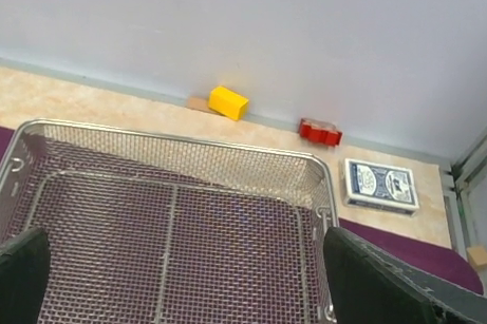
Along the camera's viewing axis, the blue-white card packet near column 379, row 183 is 22.7 in out.
